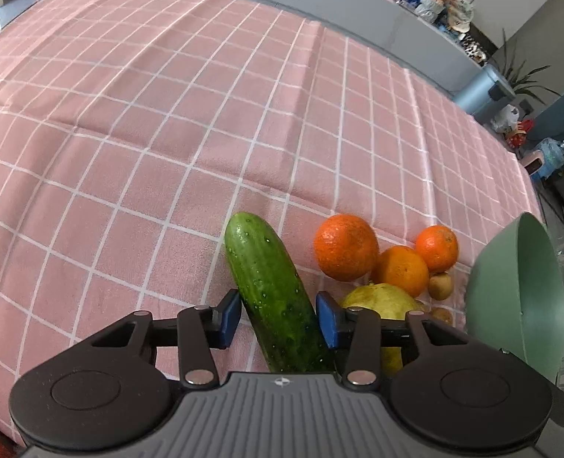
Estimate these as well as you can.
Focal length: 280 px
Q: the cucumber at (271, 288) further than 0.3 m from cam
A: no
Q: What's the range from the camera to the pink checked tablecloth at (132, 151)? [meters] A rough figure will do.
A: 0.18 m
Q: Tell me if the spot at pixel (345, 76) is nearer to the camera than 0.2 m.
A: no
Q: What depth would a depth sensor at the camera report for the spot at pixel (94, 67)? [meters] A rough figure will do.
A: 0.20 m
Q: Please tell me the depth of the spot at pixel (180, 90) as seen from the camera. [meters] A rough figure will do.
A: 0.22 m
